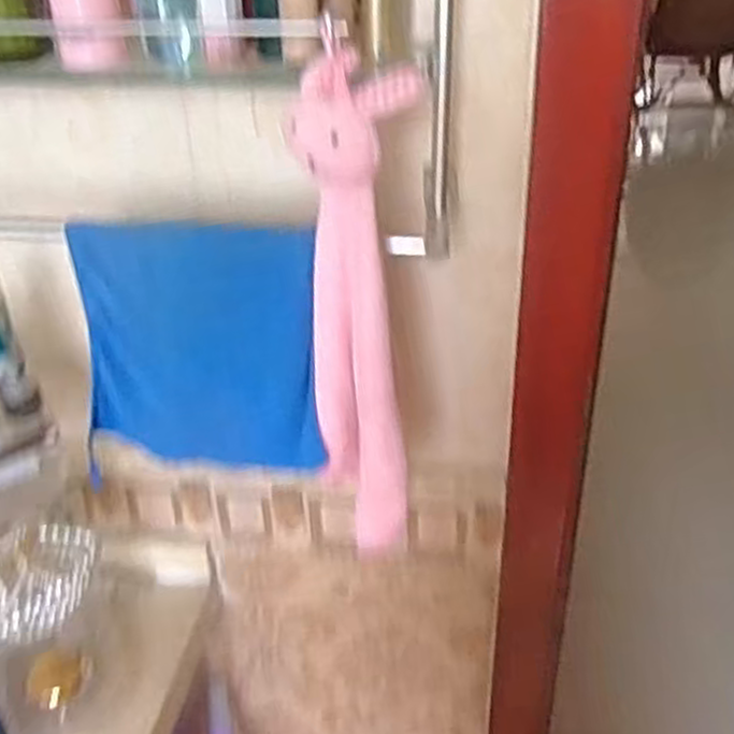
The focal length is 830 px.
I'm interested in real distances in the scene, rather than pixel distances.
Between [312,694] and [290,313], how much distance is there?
0.617 m

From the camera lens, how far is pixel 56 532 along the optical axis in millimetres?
737

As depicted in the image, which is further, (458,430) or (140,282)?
(458,430)

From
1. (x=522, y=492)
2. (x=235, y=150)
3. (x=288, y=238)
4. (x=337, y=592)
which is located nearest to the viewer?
(x=288, y=238)

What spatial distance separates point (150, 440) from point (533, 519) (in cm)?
35.8

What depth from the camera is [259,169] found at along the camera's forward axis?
654 mm

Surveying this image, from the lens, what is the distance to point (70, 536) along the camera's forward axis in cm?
73.8

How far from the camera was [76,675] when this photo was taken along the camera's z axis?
772mm

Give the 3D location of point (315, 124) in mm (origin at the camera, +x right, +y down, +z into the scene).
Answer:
(-31, -145, 490)

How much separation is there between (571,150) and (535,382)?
0.201 meters

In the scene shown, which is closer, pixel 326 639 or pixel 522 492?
pixel 522 492

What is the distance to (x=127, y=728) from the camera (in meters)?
0.752

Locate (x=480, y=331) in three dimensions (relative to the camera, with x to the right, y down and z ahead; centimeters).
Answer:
(10.0, -3.1, 72.5)

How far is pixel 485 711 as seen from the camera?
100.3 centimetres

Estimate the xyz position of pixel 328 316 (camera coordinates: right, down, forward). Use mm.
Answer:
(-28, -36, 595)

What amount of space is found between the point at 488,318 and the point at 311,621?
45.7cm

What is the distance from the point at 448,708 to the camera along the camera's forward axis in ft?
3.314

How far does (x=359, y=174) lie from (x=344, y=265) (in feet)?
0.284

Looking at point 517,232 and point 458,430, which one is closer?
point 517,232

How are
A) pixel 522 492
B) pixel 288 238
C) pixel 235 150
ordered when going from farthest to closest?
pixel 522 492 > pixel 235 150 > pixel 288 238

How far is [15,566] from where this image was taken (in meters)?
0.700

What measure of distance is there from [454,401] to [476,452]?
0.065 meters

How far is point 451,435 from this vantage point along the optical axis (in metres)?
0.803
